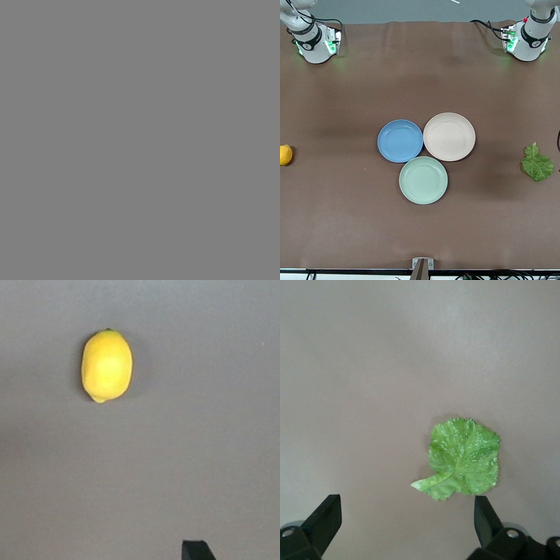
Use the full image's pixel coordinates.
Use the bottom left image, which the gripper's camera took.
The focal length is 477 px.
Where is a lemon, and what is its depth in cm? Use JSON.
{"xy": [107, 364], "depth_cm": 56.0}
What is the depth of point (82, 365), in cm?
59.2
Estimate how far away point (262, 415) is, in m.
0.64
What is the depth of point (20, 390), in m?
0.62
